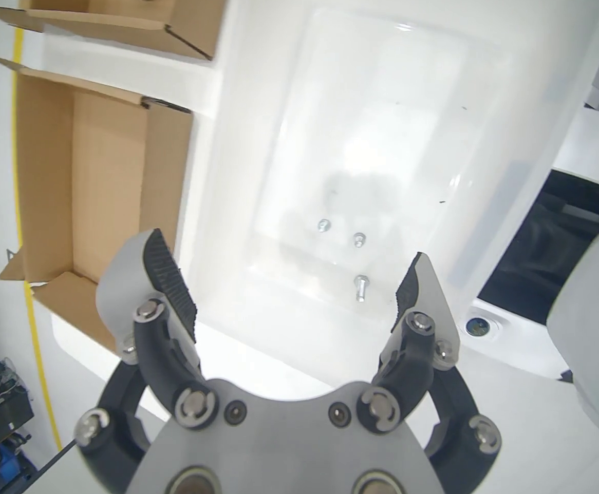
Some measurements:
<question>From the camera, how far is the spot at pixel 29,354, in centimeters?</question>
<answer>193.3 centimeters.</answer>
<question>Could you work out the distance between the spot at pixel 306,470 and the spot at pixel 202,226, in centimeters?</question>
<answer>28.4 centimeters.</answer>
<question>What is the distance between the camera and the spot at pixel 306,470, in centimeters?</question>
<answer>4.9 centimeters.</answer>
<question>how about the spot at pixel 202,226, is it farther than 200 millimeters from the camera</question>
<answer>Yes.</answer>
